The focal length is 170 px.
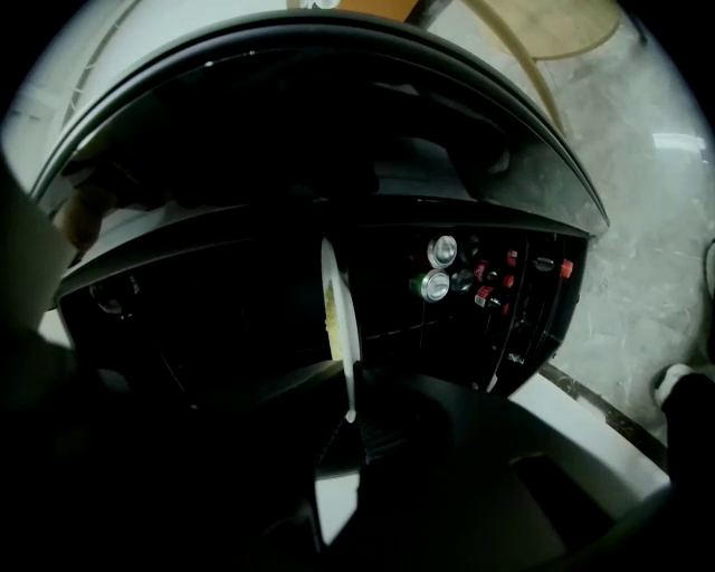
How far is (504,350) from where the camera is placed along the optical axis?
0.625ft

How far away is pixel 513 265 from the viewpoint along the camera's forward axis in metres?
0.279

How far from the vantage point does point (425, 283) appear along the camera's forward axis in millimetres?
277

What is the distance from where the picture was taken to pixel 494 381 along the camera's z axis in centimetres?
24.2

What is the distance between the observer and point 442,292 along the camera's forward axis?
277 mm

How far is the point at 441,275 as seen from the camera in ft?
0.898
